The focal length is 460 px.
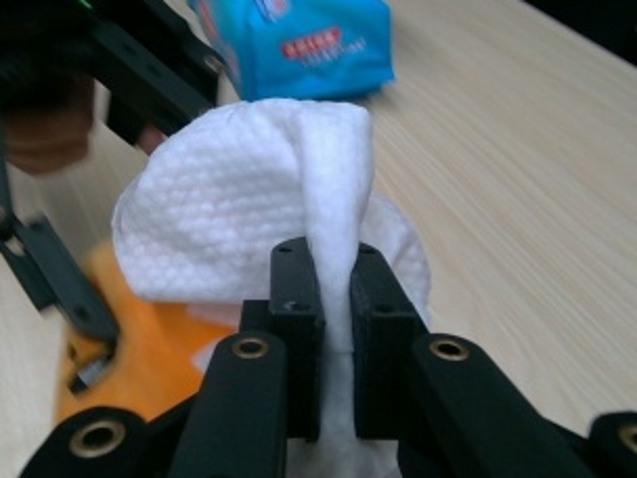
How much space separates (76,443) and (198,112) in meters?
0.12

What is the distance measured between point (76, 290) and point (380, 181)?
0.24 m

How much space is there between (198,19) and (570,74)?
353 mm

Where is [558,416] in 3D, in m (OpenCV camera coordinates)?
(0.114, 0.085, 0.229)

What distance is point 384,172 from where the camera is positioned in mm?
320

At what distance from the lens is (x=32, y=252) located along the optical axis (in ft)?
0.37

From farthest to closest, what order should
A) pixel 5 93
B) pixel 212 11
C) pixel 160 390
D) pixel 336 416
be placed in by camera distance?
pixel 212 11 → pixel 5 93 → pixel 160 390 → pixel 336 416

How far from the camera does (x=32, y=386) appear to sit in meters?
0.19

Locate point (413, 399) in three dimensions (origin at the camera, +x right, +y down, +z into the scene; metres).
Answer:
(0.014, 0.024, 0.070)

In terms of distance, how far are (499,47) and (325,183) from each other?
0.45 metres

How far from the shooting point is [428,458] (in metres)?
0.07

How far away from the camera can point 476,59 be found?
1.450 ft

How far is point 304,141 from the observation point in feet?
0.31

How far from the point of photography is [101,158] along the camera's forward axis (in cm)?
28.6

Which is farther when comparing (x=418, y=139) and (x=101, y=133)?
(x=418, y=139)

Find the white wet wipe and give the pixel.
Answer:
(252, 210)

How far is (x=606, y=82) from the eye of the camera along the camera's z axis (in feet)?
1.47

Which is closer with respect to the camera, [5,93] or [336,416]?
[336,416]
